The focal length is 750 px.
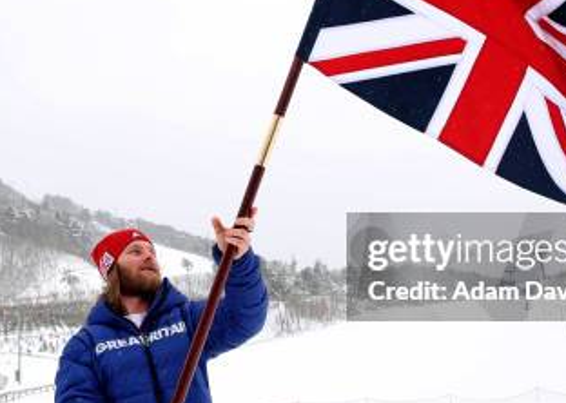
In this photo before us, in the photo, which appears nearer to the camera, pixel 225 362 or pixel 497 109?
pixel 497 109

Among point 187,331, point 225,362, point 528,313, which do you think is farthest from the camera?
point 528,313

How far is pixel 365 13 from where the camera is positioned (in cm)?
368

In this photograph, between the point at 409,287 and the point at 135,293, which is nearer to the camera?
the point at 135,293

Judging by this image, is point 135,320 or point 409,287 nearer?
point 135,320

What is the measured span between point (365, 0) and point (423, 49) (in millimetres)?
431

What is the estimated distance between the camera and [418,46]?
385 cm

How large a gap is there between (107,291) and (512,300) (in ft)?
268

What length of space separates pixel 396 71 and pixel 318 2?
617 mm

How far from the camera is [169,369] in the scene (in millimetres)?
3336

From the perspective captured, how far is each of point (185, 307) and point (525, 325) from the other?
6982 centimetres

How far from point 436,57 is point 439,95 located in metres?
0.20

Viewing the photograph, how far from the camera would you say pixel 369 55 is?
3694mm

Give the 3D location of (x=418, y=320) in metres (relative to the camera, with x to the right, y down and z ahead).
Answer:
(14.06, 12.27, 80.41)

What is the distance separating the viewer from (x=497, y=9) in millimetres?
4001

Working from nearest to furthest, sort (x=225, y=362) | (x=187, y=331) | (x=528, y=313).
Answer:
(x=187, y=331)
(x=225, y=362)
(x=528, y=313)

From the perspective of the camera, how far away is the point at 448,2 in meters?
3.91

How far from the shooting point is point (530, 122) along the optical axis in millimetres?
4067

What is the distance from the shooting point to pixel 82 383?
326 cm

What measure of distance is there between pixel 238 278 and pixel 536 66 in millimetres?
1983

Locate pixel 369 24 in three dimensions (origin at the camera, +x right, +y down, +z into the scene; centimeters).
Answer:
(43, -88, 368)

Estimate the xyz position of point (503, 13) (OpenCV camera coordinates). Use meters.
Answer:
(1.18, -1.01, 4.01)

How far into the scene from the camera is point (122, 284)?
3.59 meters
